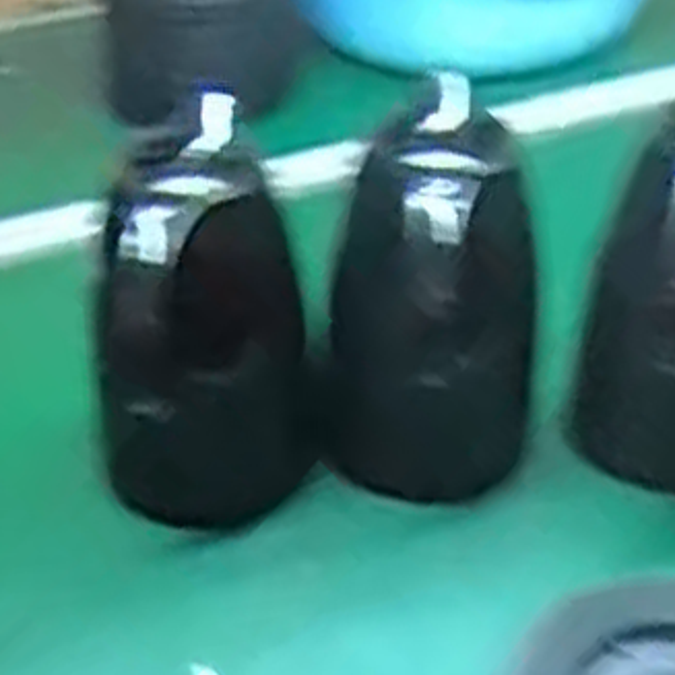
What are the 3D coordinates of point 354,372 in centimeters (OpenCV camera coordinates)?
(0.9, 2.0, 82.7)

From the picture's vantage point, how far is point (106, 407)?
2.530 ft

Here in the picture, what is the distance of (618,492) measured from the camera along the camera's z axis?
2.744ft

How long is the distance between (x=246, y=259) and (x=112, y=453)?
0.132 metres

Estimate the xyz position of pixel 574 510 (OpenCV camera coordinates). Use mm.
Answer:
(135, 99, 832)

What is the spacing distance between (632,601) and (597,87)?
770mm

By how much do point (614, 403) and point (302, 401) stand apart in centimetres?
17.7

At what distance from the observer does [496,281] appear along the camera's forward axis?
84.0 centimetres

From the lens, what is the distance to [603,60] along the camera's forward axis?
4.237ft

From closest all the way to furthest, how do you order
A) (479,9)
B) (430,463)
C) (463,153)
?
(463,153)
(430,463)
(479,9)

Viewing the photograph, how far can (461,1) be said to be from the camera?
1274 mm

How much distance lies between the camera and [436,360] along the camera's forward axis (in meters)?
0.845

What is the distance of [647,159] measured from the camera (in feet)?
2.706

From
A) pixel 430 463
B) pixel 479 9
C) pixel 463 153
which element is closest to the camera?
pixel 463 153

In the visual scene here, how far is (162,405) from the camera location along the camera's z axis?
76.9cm

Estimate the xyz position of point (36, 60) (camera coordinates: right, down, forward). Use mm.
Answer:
(-255, -232, 1254)

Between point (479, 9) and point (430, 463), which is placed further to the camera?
point (479, 9)

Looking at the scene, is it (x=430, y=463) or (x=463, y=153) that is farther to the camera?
(x=430, y=463)

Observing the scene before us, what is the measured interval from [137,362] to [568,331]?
0.258 meters

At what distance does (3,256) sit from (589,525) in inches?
18.30

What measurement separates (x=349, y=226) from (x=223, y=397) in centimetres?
11.7

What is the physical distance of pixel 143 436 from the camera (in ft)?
2.545

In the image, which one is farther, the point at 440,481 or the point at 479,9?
the point at 479,9
